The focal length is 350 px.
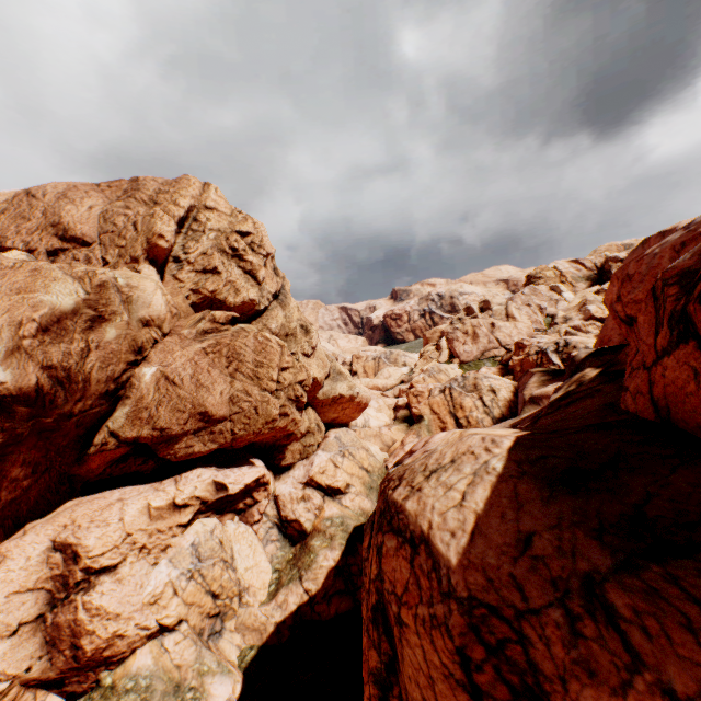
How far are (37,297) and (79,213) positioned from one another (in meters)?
13.7

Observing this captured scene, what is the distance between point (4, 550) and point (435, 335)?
53362 mm

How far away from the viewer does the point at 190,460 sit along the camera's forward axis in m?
25.5

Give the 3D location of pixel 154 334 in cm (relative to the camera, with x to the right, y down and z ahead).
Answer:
(-1345, -109, 2411)

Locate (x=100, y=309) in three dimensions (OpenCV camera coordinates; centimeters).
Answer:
(-1363, -224, 1909)

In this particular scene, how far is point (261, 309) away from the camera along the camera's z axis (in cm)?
3095

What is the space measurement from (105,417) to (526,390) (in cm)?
3267

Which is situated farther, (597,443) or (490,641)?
(597,443)

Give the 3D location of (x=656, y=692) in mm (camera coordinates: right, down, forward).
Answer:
(4678, 5230, 5355)

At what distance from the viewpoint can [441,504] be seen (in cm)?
1023

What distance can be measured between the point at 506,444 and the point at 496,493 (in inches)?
69.4

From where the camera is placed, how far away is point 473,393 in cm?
3825

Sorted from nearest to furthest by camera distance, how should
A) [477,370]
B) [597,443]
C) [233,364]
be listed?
[597,443] → [233,364] → [477,370]

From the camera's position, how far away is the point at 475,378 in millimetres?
39875

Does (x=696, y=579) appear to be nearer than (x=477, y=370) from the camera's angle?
Yes

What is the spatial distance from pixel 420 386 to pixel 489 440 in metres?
32.5

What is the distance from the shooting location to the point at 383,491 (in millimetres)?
13070

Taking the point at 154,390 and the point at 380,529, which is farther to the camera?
the point at 154,390

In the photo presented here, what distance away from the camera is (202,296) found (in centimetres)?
2797

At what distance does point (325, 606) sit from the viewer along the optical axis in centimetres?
2281

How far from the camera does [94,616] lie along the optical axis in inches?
661

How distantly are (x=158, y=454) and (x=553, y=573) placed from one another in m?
22.6

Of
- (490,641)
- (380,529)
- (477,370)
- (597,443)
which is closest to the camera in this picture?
(490,641)
